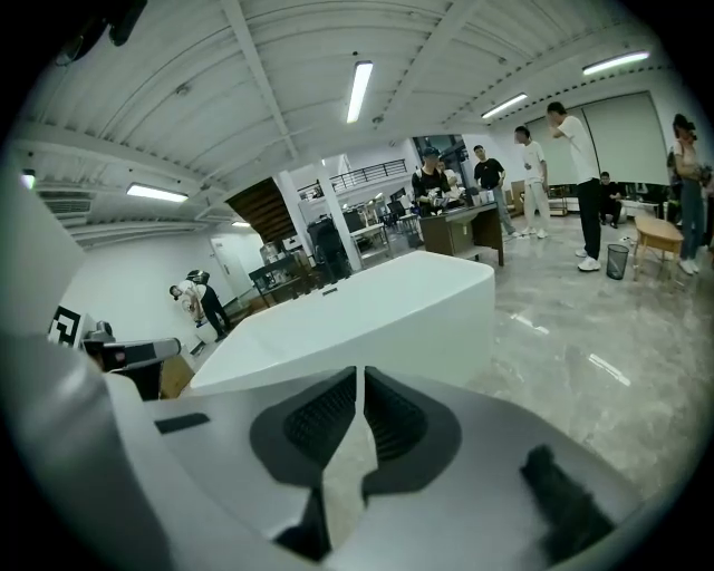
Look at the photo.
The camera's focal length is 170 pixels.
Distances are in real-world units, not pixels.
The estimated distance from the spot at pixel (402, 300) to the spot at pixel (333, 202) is 3.3 m.
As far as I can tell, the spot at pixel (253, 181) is 2.9 m from the camera.
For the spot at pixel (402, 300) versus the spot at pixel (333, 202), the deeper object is the spot at pixel (333, 202).
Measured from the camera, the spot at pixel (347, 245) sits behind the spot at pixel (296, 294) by 2.4 m.
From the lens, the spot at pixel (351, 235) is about 3.5 m away.
